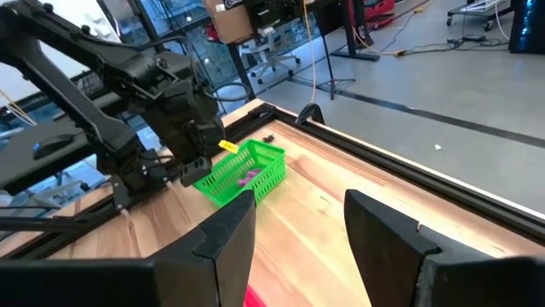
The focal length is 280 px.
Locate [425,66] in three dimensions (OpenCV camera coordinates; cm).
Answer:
(137.7, -80.4, 255.5)

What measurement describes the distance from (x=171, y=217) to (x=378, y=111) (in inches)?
78.78

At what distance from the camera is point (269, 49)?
3384 millimetres

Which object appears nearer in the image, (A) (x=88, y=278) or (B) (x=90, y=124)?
(A) (x=88, y=278)

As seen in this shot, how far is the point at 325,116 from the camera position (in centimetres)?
239.3

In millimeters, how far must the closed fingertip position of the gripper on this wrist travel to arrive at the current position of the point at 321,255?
293

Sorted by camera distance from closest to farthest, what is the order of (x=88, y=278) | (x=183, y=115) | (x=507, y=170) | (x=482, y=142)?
(x=88, y=278) < (x=183, y=115) < (x=507, y=170) < (x=482, y=142)

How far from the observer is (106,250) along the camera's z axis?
51.9 centimetres

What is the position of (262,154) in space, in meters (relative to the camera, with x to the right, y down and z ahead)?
(-0.030, 0.003, 0.553)

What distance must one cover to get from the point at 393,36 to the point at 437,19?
0.585m

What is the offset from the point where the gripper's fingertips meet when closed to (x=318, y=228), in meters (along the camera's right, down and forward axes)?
(0.049, 0.094, 0.300)

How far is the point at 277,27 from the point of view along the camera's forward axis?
89.32 inches

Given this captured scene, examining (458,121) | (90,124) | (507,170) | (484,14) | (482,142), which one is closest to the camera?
(90,124)

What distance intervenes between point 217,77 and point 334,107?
66.20 inches

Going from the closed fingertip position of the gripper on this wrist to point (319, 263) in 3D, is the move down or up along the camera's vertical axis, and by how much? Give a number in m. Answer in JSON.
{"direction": "down", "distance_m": 0.127}

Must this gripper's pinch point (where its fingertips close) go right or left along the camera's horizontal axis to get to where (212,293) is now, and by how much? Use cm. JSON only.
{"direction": "left", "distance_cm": 2.4}

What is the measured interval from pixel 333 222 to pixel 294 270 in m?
0.093

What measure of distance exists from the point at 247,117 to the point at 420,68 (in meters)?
2.389

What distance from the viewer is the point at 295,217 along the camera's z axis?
0.443m

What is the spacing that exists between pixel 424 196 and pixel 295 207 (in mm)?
194

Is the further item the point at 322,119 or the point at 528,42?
the point at 528,42

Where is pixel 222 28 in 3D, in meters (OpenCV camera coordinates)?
(-0.435, -0.982, 2.165)

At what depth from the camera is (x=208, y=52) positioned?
329.0cm

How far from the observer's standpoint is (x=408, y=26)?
3524mm

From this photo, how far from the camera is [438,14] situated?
3549 millimetres

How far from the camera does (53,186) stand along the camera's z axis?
258.2cm

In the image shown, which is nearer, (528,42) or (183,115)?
(183,115)
